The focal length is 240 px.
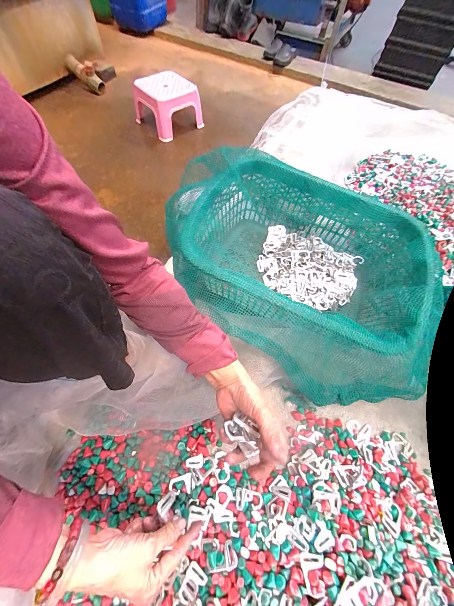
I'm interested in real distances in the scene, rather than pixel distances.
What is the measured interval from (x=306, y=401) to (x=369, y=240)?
39.3 centimetres

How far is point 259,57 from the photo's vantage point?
1353 millimetres

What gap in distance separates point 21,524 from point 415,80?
212.2 cm

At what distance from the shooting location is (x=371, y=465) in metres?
0.43

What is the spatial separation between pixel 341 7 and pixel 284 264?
7.009 feet

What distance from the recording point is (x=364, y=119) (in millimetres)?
888

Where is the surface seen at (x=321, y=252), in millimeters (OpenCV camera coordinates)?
(228, -121, 589)

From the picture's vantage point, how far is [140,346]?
0.41 meters

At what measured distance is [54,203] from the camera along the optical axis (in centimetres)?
17.4

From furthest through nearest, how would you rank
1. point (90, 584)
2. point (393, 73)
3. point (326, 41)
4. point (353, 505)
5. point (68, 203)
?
point (326, 41)
point (393, 73)
point (353, 505)
point (90, 584)
point (68, 203)

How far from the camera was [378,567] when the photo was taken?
1.086 feet

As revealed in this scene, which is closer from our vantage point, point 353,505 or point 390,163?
point 353,505

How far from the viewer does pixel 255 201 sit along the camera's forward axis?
2.016 ft

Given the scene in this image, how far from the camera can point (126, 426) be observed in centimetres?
43.3

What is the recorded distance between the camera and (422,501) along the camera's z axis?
40.3cm

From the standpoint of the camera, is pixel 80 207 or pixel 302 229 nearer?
pixel 80 207

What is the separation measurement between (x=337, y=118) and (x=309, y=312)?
0.92 metres

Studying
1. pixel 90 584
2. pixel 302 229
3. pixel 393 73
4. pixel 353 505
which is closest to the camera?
pixel 90 584

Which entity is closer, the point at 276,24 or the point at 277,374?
the point at 277,374

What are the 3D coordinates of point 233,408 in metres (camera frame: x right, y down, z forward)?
(0.009, 0.141, 0.328)

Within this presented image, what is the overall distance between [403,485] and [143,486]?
1.441 ft

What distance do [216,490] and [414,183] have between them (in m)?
0.94

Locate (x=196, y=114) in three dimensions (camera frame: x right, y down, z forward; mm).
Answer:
(-136, -850, 1099)
